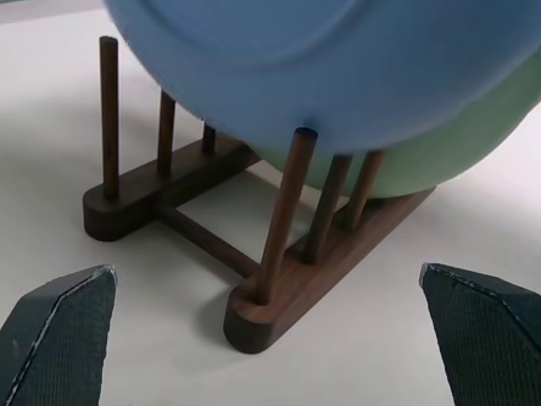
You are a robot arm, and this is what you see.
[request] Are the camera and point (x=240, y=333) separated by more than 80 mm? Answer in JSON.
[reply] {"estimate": true}
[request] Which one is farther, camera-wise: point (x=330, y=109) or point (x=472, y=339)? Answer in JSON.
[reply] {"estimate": "point (x=330, y=109)"}
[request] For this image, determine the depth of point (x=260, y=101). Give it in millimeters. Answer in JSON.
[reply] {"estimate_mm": 164}
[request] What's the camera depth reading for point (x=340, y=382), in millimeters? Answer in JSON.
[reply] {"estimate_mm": 195}
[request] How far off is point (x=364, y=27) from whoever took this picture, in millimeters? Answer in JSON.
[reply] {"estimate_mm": 129}
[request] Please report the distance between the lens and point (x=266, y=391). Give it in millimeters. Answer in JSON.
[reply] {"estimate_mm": 183}
